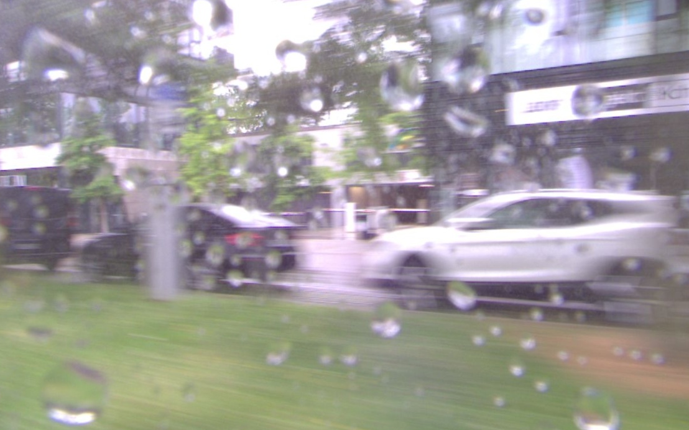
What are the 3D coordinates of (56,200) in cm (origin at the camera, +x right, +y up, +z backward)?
(-673, 32, -1421)

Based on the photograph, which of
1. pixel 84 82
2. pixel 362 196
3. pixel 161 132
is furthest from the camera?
pixel 362 196

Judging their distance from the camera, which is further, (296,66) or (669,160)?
(296,66)

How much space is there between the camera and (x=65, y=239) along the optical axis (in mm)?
14266

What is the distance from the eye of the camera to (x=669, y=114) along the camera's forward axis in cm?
472

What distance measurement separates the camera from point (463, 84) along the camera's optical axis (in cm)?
1967

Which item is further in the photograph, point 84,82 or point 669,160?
point 84,82

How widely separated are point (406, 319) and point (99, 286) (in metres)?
6.09

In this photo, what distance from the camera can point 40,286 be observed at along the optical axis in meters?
9.99

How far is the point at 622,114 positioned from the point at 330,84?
42.1 ft

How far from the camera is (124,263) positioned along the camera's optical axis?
9.55 metres

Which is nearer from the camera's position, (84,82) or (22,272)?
(84,82)

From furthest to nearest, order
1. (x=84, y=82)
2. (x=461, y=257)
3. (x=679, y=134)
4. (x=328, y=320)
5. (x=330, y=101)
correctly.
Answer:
(x=84, y=82), (x=461, y=257), (x=328, y=320), (x=330, y=101), (x=679, y=134)

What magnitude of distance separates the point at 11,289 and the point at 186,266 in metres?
2.62

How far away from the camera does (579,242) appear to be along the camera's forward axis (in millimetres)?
7304

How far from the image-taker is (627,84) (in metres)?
16.4

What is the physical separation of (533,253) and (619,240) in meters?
0.98

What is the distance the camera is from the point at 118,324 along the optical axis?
6.89 meters

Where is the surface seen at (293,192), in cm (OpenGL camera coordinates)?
(-253, 106, -3061)

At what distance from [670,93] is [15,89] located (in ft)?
28.0

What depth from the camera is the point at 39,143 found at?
104 ft

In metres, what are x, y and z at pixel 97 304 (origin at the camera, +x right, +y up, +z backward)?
(-3.40, -1.19, -8.42)

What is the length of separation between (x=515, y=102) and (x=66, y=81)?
41.0 ft
